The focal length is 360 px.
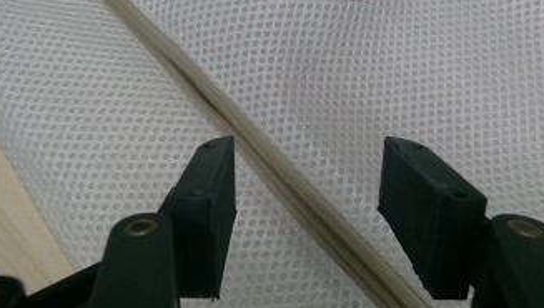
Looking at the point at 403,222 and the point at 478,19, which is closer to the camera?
the point at 403,222

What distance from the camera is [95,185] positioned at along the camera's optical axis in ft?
0.523

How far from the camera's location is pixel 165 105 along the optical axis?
17.1 centimetres

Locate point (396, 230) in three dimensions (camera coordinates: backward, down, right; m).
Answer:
(-0.094, 0.020, 0.032)

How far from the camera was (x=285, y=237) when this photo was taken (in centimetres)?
15.1

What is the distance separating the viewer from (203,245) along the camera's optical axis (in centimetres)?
8.0

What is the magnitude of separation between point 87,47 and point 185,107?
0.062 meters

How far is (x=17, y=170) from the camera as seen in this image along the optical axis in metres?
0.164

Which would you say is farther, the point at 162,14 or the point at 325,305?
the point at 162,14

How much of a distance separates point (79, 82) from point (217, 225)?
132 mm

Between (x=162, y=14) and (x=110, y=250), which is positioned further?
(x=162, y=14)

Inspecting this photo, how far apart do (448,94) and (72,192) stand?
0.579 ft

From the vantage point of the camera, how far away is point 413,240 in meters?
0.085

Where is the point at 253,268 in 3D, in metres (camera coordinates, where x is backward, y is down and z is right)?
(-0.149, 0.047, -0.007)

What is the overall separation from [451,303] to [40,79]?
20.3 cm

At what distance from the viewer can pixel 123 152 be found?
164 mm

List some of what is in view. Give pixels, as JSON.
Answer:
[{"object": "white mesh", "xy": [464, 49]}]

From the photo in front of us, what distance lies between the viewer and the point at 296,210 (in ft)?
0.502
